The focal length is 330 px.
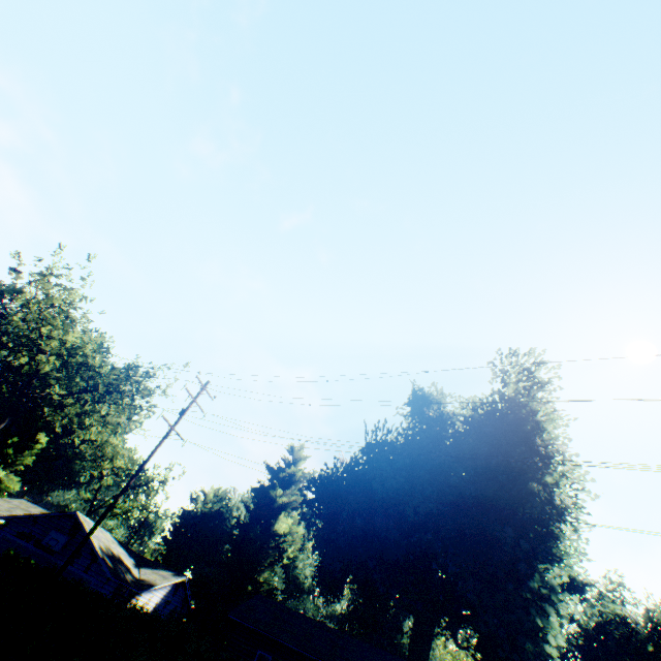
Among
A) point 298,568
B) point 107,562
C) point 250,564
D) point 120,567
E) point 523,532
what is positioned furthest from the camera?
point 298,568

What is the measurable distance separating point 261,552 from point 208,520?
2154 centimetres

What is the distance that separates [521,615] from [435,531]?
337 inches

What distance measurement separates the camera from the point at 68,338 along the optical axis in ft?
133

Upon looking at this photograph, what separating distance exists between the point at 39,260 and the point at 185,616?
1713 inches

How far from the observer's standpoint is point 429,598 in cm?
2441

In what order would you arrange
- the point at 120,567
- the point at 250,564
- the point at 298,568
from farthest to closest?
the point at 298,568, the point at 250,564, the point at 120,567

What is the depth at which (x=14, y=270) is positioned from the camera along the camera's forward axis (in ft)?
127

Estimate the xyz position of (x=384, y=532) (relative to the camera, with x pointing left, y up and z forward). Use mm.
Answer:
(-5142, -19149, 31344)

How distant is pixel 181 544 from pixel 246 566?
1259 inches

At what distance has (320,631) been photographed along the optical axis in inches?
995

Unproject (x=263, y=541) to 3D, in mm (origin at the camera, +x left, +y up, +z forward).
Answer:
(7710, -24444, 38250)

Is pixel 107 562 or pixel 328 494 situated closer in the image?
pixel 107 562

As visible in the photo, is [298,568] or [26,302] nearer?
[26,302]

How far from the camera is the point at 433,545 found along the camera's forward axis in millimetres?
27094

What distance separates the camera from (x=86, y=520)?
24.9 metres

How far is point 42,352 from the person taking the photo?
123 feet

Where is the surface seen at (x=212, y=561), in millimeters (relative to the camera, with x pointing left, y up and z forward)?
(18360, -35839, 51312)

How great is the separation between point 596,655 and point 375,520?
32.3 meters

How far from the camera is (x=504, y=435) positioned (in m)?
25.0

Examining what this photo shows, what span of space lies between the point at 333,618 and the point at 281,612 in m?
68.7

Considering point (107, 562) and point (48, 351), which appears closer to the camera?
point (107, 562)

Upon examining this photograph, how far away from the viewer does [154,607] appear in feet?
89.9
